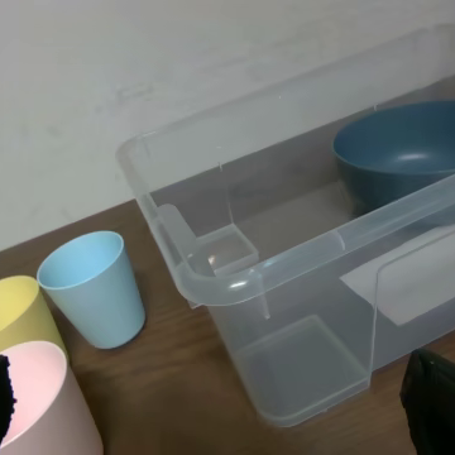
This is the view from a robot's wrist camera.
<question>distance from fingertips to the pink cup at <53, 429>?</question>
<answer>16.3 centimetres.</answer>
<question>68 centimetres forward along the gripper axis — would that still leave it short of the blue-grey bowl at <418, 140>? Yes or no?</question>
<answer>No.</answer>
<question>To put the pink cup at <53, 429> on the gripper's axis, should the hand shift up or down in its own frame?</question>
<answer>Down.</answer>
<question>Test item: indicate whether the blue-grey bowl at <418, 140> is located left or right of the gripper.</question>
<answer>Right.</answer>
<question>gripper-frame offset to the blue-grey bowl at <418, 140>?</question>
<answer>Right 24.2 centimetres; down 3.9 centimetres; forward 37.7 centimetres.</answer>
